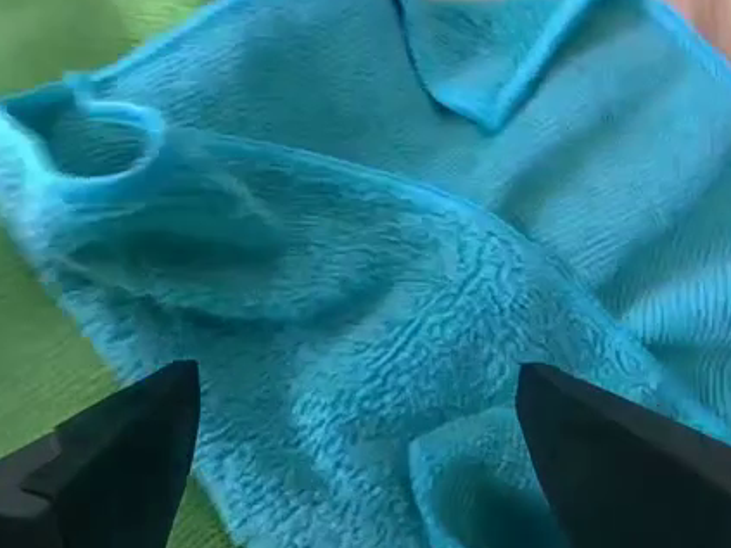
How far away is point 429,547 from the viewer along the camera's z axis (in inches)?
4.58

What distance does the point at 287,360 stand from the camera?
0.421ft

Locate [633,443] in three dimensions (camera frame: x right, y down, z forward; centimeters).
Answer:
(3.6, 2.3, 7.7)

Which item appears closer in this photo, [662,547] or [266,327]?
[662,547]

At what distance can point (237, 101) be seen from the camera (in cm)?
13.0

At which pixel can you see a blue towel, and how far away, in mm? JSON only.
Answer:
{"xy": [451, 306], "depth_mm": 132}

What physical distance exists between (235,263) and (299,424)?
39 millimetres

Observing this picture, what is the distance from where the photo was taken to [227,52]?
0.419 ft

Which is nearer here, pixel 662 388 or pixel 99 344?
pixel 99 344

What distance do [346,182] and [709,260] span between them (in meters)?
0.10

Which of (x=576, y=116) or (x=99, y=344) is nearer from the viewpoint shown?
(x=99, y=344)

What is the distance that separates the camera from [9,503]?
52 mm

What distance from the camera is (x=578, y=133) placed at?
16.1 centimetres

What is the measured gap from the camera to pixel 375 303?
134mm

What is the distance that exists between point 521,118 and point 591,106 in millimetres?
21

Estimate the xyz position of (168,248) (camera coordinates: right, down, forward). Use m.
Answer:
(-0.043, -0.006, 0.119)

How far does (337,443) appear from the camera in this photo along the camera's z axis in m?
0.12

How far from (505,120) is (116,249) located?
0.354 ft
